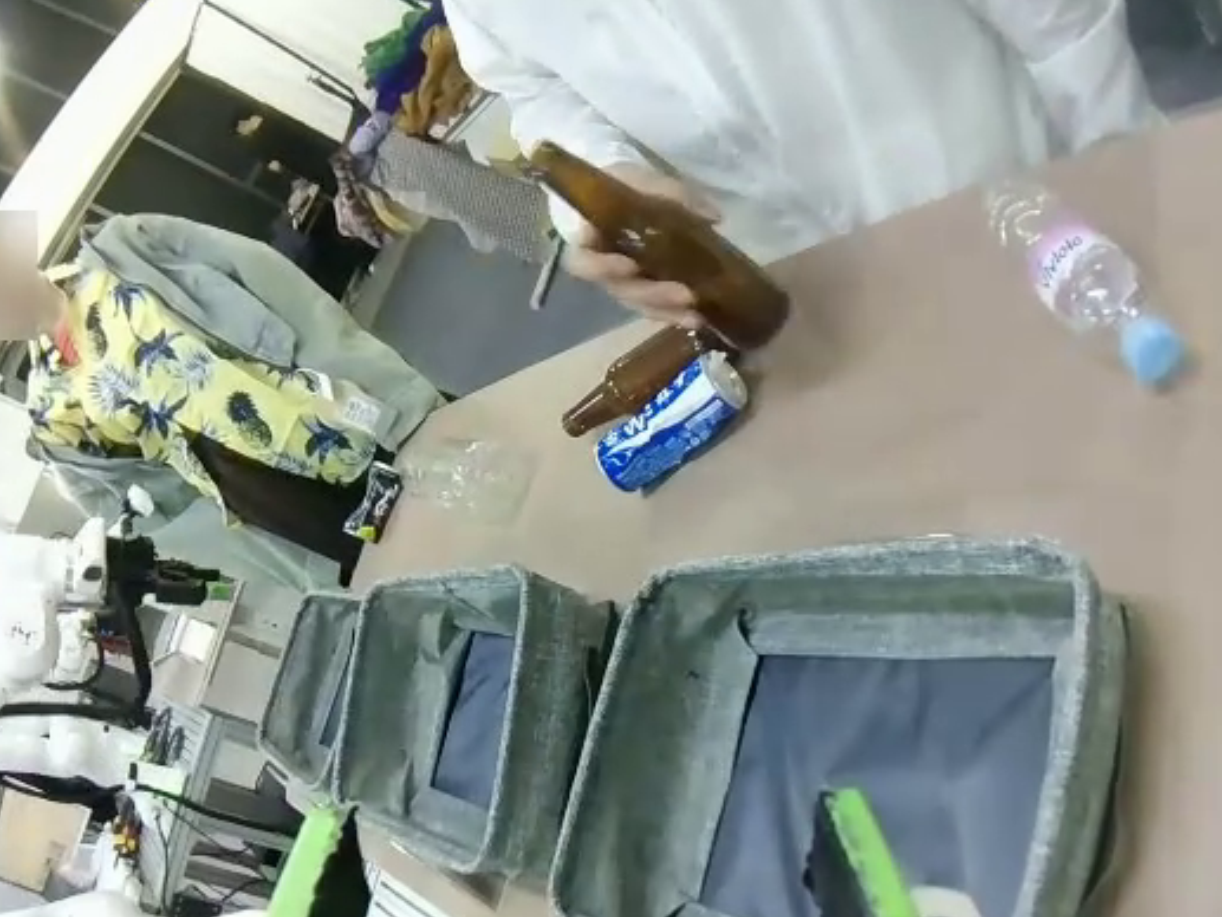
**I need the width of the blue can at pixel x=703, y=400. In centimetres, please. Leave out the unit.**
4.9

**How far into the scene is the grey basket at pixel x=951, y=620, counting from the camera (centimetres)? Leave out the unit.**
41.3

